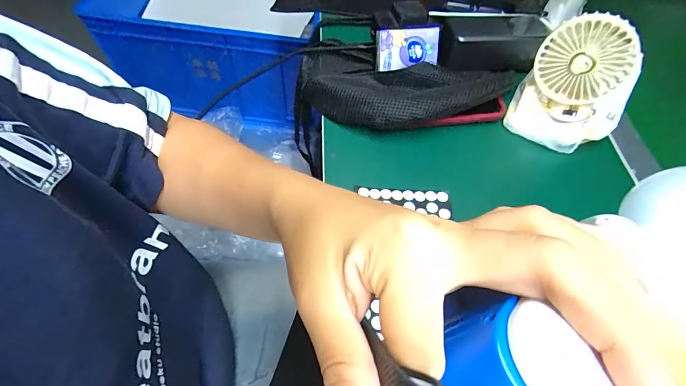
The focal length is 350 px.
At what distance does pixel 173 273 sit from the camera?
32.9 cm

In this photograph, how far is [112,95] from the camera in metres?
0.244

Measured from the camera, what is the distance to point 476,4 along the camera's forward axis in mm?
568

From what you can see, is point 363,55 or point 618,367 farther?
point 363,55

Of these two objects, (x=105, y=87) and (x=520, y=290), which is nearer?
(x=520, y=290)

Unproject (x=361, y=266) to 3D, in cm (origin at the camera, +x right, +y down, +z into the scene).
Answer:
(0.6, 2.5, 11.8)

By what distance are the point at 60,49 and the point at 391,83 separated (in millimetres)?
321

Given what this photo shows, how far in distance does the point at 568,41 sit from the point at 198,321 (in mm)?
490

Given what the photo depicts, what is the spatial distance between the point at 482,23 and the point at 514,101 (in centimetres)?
11.0

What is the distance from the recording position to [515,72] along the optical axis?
496 millimetres

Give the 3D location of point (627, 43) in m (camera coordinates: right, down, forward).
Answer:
(0.286, -0.150, 0.358)

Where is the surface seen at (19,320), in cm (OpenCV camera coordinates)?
(-16.1, 6.4, 17.5)

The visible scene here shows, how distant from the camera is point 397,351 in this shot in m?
0.104

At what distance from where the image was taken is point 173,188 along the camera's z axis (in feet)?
0.842

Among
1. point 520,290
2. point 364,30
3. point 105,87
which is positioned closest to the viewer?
point 520,290

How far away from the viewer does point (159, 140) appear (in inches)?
10.70

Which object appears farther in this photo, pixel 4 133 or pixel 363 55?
pixel 363 55

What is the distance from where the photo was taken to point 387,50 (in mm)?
437

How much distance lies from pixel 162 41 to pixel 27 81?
73.9 cm

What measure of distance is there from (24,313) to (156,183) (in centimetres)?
11.4

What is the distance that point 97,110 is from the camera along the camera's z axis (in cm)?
23.4

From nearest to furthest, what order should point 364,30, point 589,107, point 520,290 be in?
1. point 520,290
2. point 589,107
3. point 364,30

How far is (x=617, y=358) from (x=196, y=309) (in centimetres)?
36.2
